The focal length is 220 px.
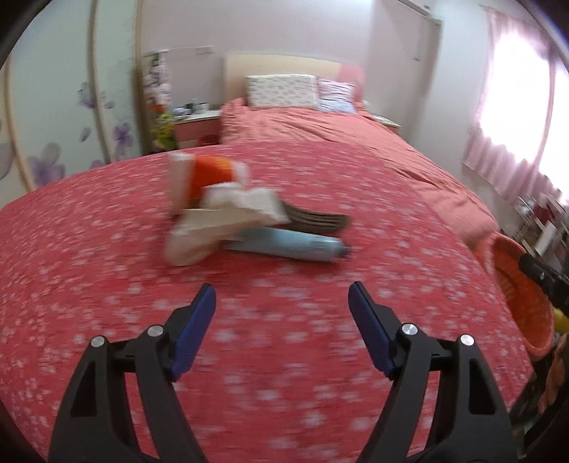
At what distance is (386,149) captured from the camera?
1221mm

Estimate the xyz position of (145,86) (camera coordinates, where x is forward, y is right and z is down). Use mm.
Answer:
(1296, -1211, -1282)

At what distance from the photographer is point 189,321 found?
7.9 centimetres

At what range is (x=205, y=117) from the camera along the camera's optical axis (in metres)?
1.542

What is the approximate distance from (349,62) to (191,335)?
102.84 inches

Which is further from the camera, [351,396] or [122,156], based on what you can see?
[122,156]

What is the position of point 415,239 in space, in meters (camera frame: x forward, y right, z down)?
(0.233, 0.161, 0.008)

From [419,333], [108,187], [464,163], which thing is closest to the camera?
[419,333]

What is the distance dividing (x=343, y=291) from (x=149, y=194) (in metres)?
0.271

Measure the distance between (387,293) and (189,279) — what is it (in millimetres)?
175

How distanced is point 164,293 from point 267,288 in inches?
3.47

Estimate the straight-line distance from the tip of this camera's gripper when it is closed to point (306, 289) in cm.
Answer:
5.0

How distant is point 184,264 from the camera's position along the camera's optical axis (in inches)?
7.01

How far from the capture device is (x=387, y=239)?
229mm

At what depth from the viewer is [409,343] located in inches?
2.50

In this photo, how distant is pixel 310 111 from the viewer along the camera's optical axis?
5.563 ft

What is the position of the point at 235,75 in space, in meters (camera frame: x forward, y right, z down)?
(1.570, -0.438, -1.428)

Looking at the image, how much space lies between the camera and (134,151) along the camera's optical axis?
152.0 centimetres

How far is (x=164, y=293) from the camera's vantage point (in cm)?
15.8

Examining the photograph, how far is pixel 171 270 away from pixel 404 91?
10.216 ft

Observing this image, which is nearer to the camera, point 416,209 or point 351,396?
point 351,396

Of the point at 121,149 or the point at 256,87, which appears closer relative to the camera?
the point at 121,149

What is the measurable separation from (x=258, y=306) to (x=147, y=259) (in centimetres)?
11.9

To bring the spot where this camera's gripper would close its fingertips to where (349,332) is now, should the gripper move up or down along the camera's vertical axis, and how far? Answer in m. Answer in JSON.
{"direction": "down", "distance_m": 0.041}

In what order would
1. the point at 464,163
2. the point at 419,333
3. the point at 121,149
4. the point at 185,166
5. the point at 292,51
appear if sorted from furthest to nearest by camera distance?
the point at 464,163, the point at 292,51, the point at 121,149, the point at 185,166, the point at 419,333

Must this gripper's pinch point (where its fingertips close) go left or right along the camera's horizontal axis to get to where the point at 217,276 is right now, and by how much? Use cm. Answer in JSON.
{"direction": "left", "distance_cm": 5.7}

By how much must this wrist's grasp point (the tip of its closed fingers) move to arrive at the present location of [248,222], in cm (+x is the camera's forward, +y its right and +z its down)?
(4.3, -2.9, -4.3)
